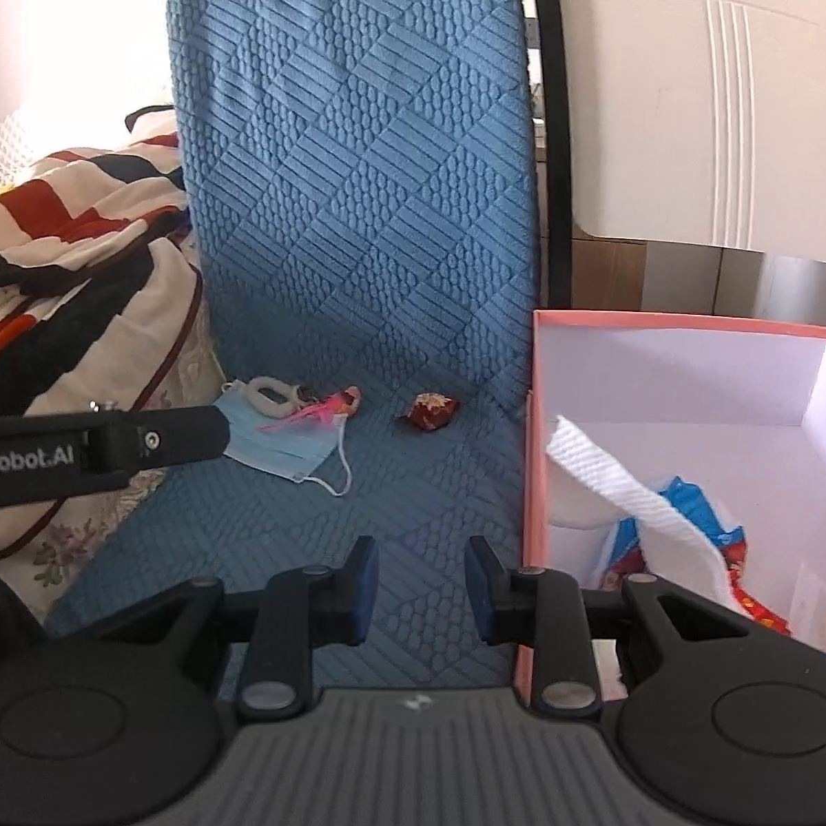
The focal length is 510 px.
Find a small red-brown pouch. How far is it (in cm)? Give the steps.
Position in the image: (429, 412)
Opposite edges: (412, 402), (449, 422)
Size in the image = √((449 − 412)² + (422 − 402)²) = 42 px
Real size ≈ 4.0 cm
Depth = focal length × real size / size in the image = 510 × 4.0 / 42 = 48.6 cm
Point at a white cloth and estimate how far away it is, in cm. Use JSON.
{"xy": [634, 497], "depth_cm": 23.2}
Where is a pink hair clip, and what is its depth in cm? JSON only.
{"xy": [326, 412], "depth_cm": 50.4}
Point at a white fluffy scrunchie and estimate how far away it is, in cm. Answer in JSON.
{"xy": [274, 397], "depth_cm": 55.9}
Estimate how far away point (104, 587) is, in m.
0.356
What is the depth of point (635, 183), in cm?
36.7
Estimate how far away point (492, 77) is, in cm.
33.9
